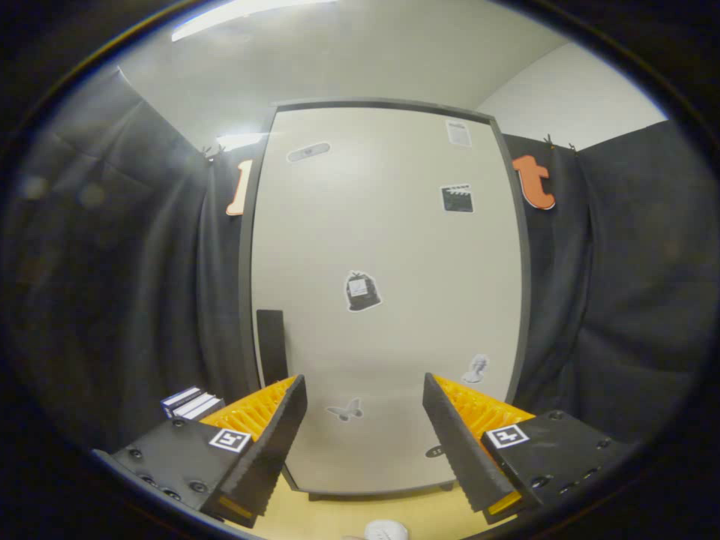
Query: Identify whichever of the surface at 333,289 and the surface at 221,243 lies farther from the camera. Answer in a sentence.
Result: The more distant is the surface at 221,243.
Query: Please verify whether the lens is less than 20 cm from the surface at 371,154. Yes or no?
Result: no
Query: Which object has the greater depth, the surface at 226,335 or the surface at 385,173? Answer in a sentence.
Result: The surface at 226,335 is farther.
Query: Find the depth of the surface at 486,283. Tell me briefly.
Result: Estimated at 27.4 cm.
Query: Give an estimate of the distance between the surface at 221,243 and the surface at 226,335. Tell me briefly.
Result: Close to 38.4 cm.
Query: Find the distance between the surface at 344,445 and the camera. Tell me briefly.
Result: Depth: 26.1 cm.
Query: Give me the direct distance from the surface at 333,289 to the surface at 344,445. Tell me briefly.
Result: Roughly 25.7 cm in a straight line.
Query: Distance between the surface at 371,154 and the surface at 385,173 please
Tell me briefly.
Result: About 3.7 cm apart.
